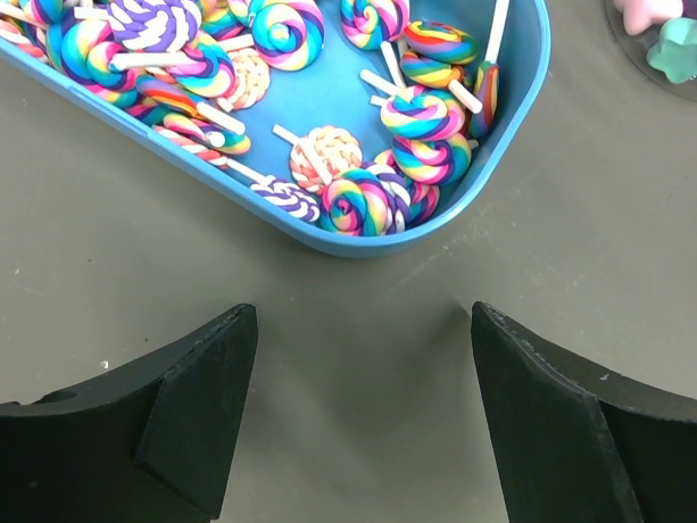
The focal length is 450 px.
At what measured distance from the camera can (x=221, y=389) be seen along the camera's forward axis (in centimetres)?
11.4

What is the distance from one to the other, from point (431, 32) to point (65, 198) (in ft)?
0.547

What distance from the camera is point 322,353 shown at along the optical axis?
182mm

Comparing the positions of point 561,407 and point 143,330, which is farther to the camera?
point 143,330

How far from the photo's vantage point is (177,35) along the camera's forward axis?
151 millimetres

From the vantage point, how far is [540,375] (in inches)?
3.48

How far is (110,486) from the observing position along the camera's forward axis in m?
0.068

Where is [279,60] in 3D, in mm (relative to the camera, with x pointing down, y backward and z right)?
(-85, -187, -29)

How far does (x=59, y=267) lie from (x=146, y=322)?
0.143 ft

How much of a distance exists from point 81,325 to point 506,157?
19.3cm

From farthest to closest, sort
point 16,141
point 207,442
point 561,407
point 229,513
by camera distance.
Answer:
point 16,141 > point 229,513 > point 207,442 > point 561,407

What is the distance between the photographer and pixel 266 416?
0.585ft

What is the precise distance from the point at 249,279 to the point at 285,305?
0.019m

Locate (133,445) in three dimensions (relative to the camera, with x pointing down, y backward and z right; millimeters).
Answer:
(30, -73, -35)

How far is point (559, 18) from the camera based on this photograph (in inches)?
8.04

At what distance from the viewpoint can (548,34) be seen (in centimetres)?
14.5

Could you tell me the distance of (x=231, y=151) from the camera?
17.0cm

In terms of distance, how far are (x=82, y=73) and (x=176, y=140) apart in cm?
4.0

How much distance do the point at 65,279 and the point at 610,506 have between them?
19.8cm

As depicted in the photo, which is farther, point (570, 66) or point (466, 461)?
point (570, 66)

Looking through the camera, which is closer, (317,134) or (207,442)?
(207,442)

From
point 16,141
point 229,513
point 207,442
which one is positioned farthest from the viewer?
point 16,141

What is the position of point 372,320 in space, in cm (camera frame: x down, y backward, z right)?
(2.4, -18.4, 1.0)
